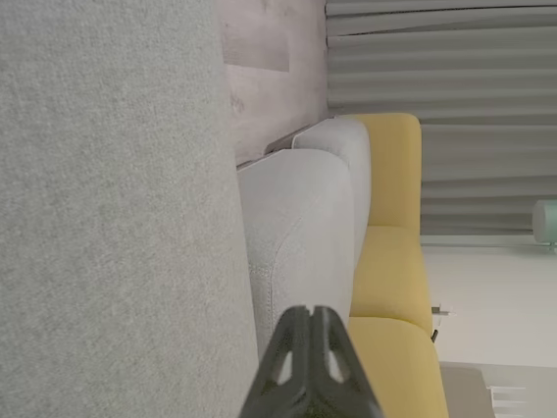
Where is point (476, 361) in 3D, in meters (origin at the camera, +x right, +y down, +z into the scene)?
(0.835, 0.638, 1.910)

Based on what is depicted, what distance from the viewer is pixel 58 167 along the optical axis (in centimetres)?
16.8

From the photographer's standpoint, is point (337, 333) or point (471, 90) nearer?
point (337, 333)

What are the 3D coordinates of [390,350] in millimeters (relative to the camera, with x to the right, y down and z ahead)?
(364, 456, 1489)

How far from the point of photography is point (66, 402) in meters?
0.159

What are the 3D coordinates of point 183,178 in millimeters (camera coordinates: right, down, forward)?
(-50, -16, 265)

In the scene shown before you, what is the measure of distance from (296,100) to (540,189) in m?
2.118

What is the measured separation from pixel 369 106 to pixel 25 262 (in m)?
3.587

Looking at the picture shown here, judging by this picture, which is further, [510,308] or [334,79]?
[334,79]

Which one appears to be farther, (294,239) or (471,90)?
(471,90)

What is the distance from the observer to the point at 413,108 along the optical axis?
11.547 feet

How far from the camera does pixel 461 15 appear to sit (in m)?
3.318

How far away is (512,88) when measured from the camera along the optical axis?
3.349 m

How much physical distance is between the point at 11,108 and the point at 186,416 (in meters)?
0.170

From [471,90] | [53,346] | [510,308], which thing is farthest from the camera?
[471,90]

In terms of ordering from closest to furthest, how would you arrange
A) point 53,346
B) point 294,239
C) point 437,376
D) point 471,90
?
point 53,346
point 294,239
point 437,376
point 471,90

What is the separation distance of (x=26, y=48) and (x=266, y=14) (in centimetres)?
188.2

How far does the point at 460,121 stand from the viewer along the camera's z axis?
11.376 ft

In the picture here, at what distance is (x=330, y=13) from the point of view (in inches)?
137.57

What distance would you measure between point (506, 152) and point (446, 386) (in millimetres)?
2219

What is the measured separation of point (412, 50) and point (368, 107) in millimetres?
471

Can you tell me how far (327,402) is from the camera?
2.85 inches

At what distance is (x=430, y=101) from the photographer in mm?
3485
